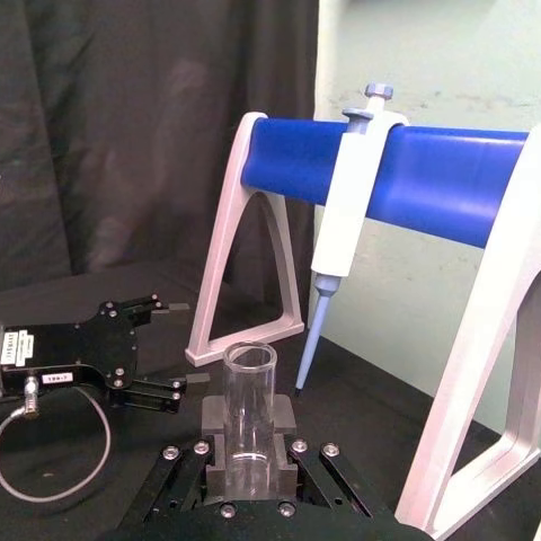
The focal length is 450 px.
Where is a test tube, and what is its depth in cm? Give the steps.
Pixel: (249, 361)
Endpoints: (224, 420), (273, 420)
Apparent size = 273 - 224 = 49 px
Real size ≈ 1.6 cm
Distance from the camera = focal length · real size / apparent size = 450 · 1.6 / 49 = 14.7 cm
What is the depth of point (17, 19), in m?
0.591
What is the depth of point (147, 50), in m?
0.687
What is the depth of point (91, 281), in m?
0.737
